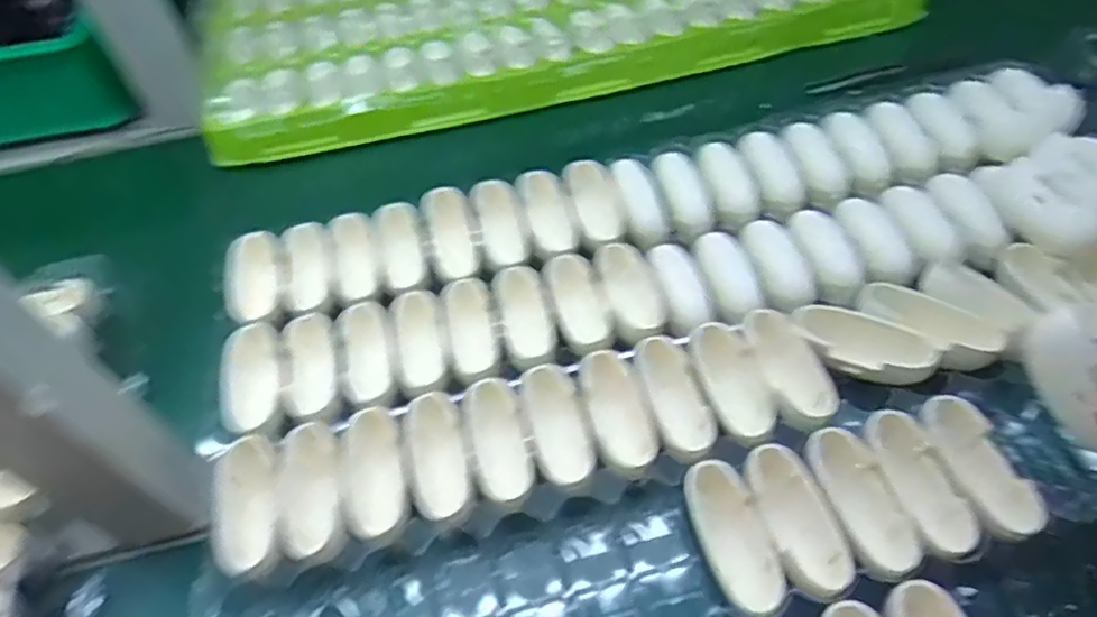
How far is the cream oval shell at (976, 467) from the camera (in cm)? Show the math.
Edge pixels: (932, 397), (1031, 536)
True size: about 8.0 cm
Apparent size = sqrt((1031 - 932)^2 + (536 - 397)^2) = 171 px
Focal length: about 710 px
Depth = focal length * true size / apparent size = 710 * 8.0 / 171 = 33.2 cm
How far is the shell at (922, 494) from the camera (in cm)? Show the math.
Edge pixels: (879, 410), (966, 556)
True size: about 7.9 cm
Apparent size = sqrt((966 - 879)^2 + (556 - 410)^2) = 170 px
Depth = focal length * true size / apparent size = 710 * 7.9 / 170 = 33.0 cm
